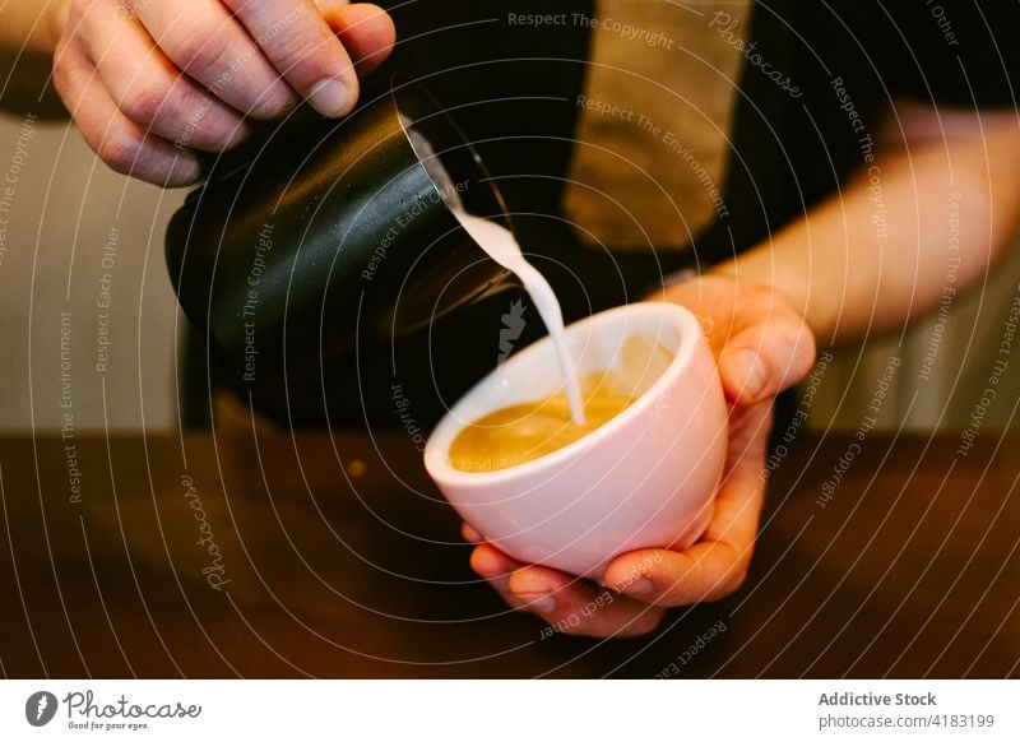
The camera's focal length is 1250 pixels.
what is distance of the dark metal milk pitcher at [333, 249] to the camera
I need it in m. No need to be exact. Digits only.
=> 0.40
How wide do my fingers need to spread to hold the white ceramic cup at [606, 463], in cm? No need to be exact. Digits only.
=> 9
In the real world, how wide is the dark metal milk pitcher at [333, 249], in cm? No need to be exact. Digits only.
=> 8
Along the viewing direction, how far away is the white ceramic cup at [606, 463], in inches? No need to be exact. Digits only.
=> 15
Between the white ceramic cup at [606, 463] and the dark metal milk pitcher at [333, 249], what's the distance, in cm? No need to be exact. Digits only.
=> 11
